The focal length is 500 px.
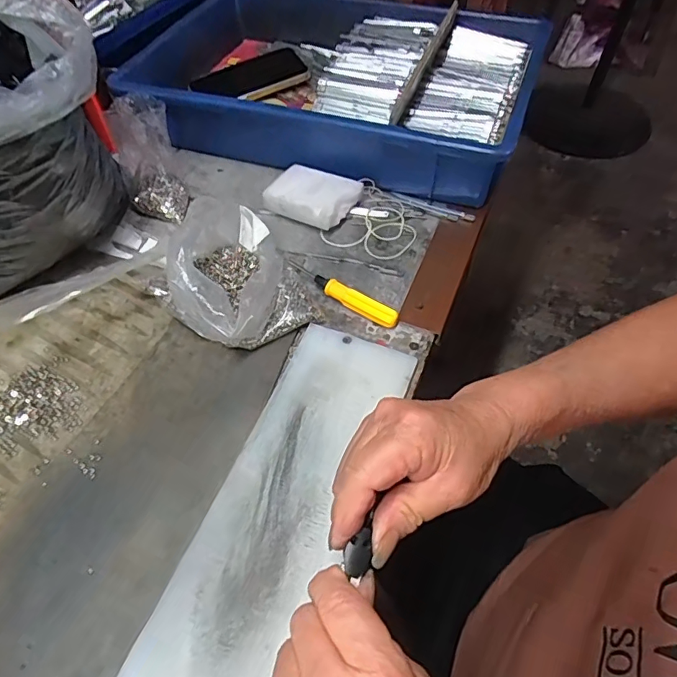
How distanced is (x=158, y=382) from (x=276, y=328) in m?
0.10

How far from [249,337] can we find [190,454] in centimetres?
9.9

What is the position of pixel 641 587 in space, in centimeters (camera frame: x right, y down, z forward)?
(13.6, 11.2, 22.3)

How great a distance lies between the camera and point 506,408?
279 millimetres

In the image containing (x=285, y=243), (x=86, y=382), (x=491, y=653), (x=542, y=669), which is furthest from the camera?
(x=285, y=243)

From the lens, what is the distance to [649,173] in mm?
1402

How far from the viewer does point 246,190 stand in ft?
1.72

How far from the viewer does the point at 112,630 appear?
0.949 ft

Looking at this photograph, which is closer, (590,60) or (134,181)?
(134,181)

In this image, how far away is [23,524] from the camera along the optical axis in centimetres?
32.6

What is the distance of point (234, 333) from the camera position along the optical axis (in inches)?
14.79

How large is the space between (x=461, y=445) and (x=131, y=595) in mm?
217

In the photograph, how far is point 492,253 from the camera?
1.43 m

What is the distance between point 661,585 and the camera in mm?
214

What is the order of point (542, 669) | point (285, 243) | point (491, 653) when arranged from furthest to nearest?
point (285, 243)
point (491, 653)
point (542, 669)

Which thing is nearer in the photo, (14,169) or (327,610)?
(327,610)

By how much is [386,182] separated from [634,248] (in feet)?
3.56

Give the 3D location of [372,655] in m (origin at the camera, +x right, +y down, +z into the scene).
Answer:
(0.014, 0.127, 0.199)

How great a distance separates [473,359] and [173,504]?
0.95m

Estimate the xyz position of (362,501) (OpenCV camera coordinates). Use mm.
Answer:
(11, 76, 232)

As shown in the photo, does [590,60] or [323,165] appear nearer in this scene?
[323,165]

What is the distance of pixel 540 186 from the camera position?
54.63 inches
